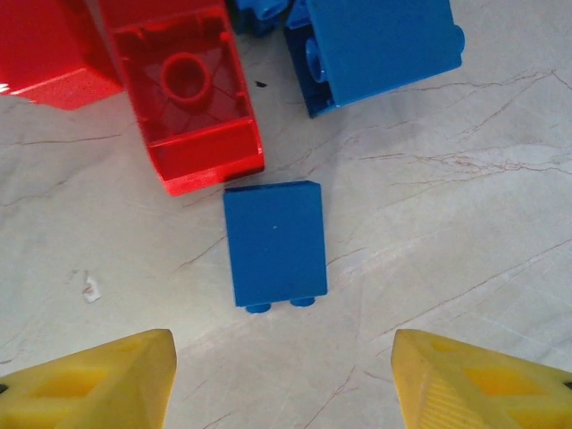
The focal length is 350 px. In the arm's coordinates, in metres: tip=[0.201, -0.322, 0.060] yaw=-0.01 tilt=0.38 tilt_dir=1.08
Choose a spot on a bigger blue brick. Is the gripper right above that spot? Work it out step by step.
Bigger blue brick: pixel (274, 222)
Spot straight below the gripper: (269, 311)
Error right in the image ≈ 0.002 m
Error up in the image ≈ 0.030 m
Image right, in the arm's axes = (cos(yaw), sin(yaw)) = (cos(-0.01), sin(-0.01)) = (1.000, -0.010)
Image up, in the arm's axes = (-sin(yaw), cos(yaw)) = (0.010, 1.000)
Move = error right × image right + error up × image up = 0.002 × (1.000, -0.010) + 0.030 × (0.010, 1.000) = (0.002, 0.030) m
Target = tip + move = (0.201, -0.322) + (0.002, 0.030) = (0.203, -0.292) m
Length of the move = √(0.002² + 0.030²) = 0.030 m
Lined up (within 0.02 m)? 0.030 ≥ 0.02, so no
